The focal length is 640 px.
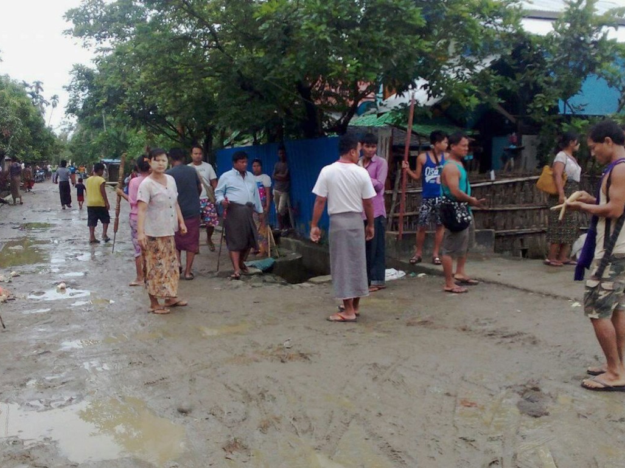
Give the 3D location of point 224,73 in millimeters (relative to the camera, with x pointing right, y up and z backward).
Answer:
(-1351, 2482, -9815)

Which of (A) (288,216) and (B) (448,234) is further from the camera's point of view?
(A) (288,216)

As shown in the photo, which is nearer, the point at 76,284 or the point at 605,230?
the point at 605,230

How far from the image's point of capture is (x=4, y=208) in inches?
880

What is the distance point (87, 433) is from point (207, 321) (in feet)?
8.28

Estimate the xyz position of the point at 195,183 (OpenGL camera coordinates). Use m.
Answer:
(-1.59, 0.69, -8.67)

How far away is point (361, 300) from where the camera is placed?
23.2 feet

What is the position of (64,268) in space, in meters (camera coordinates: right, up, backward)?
(-3.77, -0.52, -9.70)

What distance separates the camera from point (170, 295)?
652 centimetres

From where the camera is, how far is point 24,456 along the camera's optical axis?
3.42 m

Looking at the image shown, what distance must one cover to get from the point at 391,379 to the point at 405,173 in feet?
15.2

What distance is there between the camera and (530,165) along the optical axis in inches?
416

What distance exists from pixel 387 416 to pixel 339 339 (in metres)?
1.65

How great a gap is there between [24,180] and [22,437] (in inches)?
1379

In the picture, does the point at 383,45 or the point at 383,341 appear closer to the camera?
the point at 383,341

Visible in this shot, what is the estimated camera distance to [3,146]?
25.8m

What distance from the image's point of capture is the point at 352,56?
808 cm

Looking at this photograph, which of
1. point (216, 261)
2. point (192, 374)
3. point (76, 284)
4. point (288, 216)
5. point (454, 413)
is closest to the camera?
point (454, 413)

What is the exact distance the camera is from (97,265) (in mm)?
9904

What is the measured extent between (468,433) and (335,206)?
9.35 feet

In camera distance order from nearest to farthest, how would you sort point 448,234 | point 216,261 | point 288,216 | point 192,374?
point 192,374 → point 448,234 → point 216,261 → point 288,216

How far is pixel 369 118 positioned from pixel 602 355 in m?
7.79

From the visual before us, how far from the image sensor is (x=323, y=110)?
36.0ft
